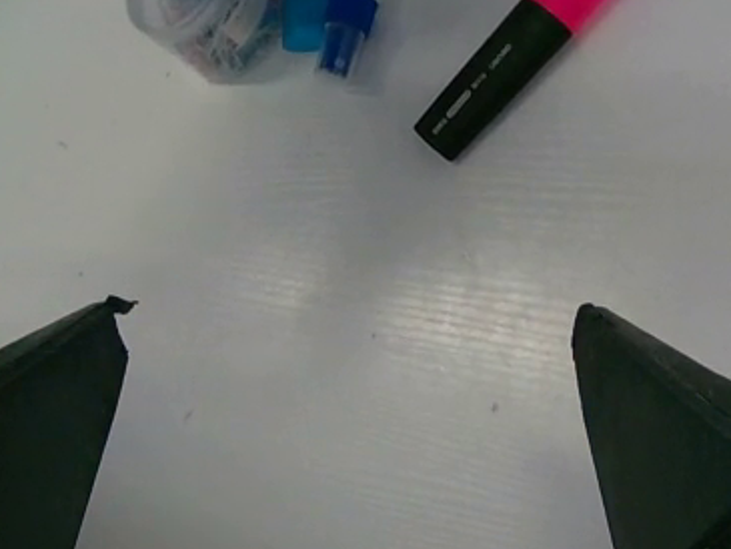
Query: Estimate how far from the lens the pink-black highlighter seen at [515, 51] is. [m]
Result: 0.317 m
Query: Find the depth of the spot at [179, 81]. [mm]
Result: 410 mm
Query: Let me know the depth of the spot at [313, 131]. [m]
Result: 0.369 m
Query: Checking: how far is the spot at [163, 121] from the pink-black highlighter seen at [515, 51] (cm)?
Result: 19.2 cm
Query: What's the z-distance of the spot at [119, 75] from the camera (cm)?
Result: 43.0 cm
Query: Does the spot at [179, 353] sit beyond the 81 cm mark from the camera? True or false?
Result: false
